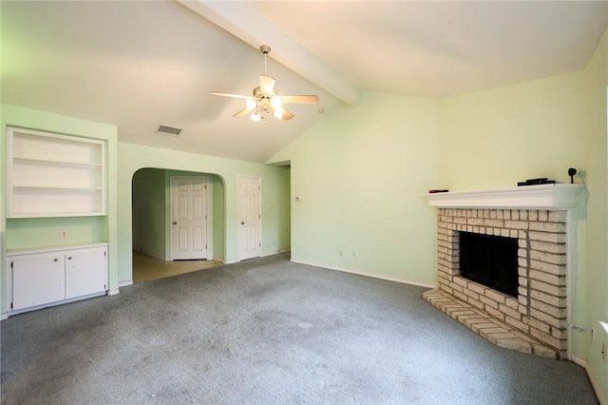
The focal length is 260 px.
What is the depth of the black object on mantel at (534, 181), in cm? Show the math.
Edge pixels: (516, 183), (554, 180)
True size ≈ 35.2 cm
Size in pixels = sqrt((554 - 516)^2 + (183 - 180)^2) = 38 px
Depth = focal length * true size / size in pixels = 260 * 35.2 / 38 = 240.8 cm
